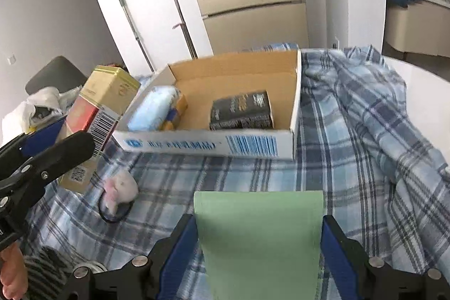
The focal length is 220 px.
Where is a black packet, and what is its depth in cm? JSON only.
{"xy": [242, 110], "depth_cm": 22.0}
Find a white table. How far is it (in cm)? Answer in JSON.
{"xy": [434, 91], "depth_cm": 26.7}
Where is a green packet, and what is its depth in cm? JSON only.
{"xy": [260, 244], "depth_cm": 11.2}
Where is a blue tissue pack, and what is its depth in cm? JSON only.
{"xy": [150, 109], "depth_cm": 24.9}
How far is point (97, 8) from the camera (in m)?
2.01
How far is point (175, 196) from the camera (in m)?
0.22
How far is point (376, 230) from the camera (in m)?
0.16
